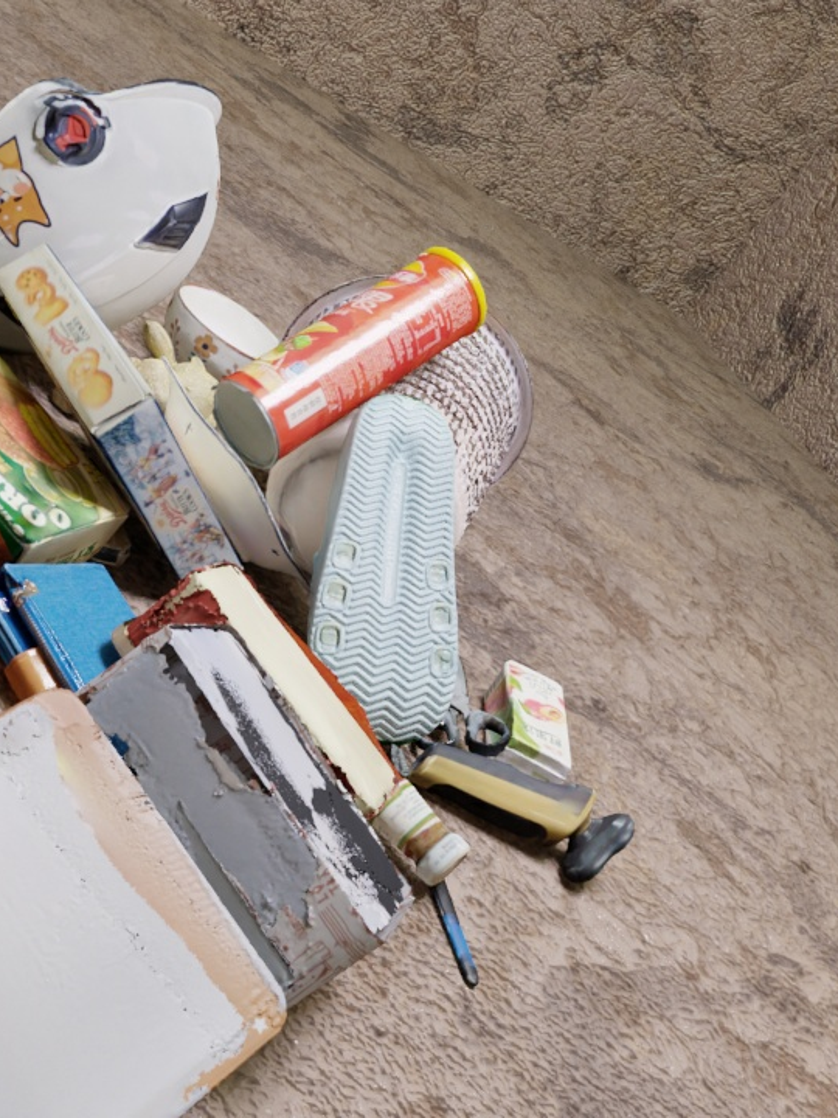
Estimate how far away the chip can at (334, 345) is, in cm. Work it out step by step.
Edges: (224, 437), (474, 271)
True size across the view ≈ 21.5 cm
Size in pixels = sqrt((474 - 224)^2 + (437 - 271)^2) = 300 px
Focal length ≈ 1420 px
Depth = focal length * true size / size in pixels = 1420 * 21.5 / 300 = 101.8 cm
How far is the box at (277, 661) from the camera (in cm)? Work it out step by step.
Edges: (135, 616), (400, 788)
True size across the view ≈ 17.7 cm
Size in pixels = sqrt((400 - 135)^2 + (788 - 616)^2) = 316 px
Depth = focal length * true size / size in pixels = 1420 * 17.7 / 316 = 79.5 cm
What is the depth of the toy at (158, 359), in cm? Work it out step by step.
Edges: (49, 394), (214, 410)
True size across the view ≈ 12.9 cm
Size in pixels = sqrt((214 - 49)^2 + (410 - 394)^2) = 166 px
Depth = focal length * true size / size in pixels = 1420 * 12.9 / 166 = 110.3 cm
